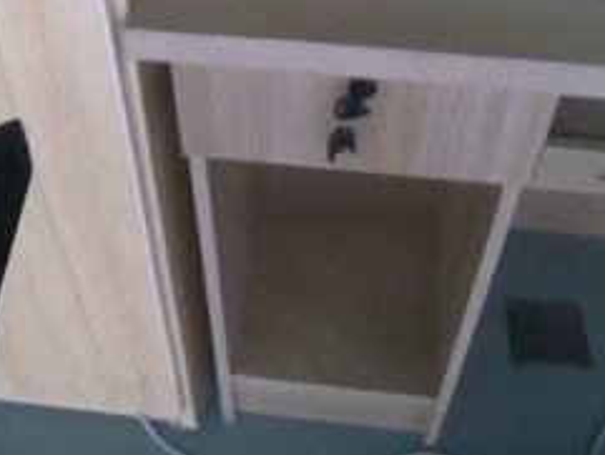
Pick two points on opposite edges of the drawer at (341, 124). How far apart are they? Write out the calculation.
Real size ~ 28.0 cm
Edge pixels: (178, 112), (536, 139)
Size in pixels = sqrt((536 - 178)**2 + (139 - 112)**2) = 359 px
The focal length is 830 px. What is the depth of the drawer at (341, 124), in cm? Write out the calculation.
Distance = focal length * real size / size in pixels = 830 * 28.0 / 359 = 64.7 cm
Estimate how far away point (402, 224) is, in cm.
115.9
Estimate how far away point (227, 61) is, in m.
0.591
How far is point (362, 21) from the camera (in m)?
0.593
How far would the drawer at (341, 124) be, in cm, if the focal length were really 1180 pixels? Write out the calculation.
Distance = focal length * real size / size in pixels = 1180 * 28.0 / 359 = 92.0 cm
